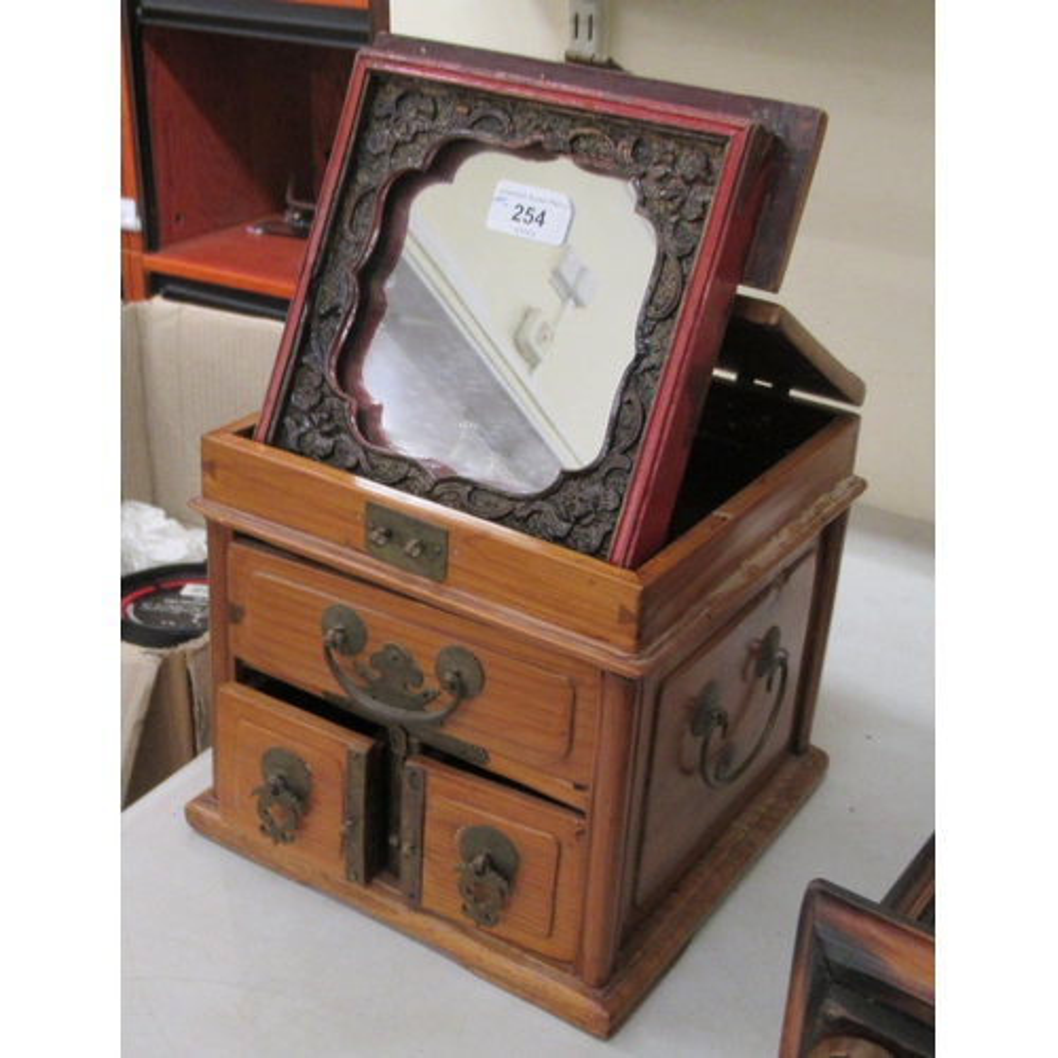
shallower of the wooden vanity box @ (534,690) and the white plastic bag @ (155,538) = The wooden vanity box.
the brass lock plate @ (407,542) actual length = 0.04m.
